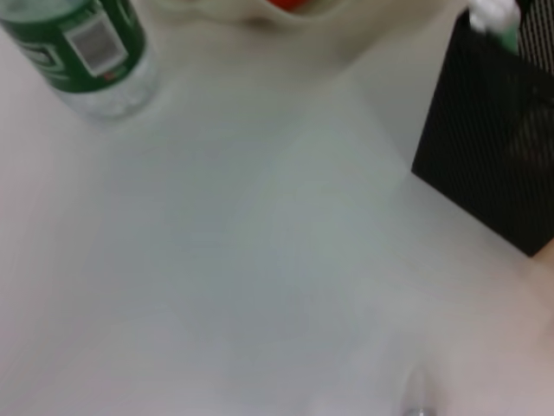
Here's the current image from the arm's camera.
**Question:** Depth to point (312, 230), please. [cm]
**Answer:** Approximately 26.0 cm.

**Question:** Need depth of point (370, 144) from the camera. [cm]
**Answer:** Approximately 27.6 cm.

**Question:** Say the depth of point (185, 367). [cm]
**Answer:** I'd estimate 23.9 cm.

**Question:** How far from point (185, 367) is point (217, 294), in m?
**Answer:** 0.036 m or so.

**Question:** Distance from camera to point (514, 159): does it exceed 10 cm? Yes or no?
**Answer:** Yes.

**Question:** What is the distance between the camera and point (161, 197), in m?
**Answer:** I'd estimate 0.274 m.

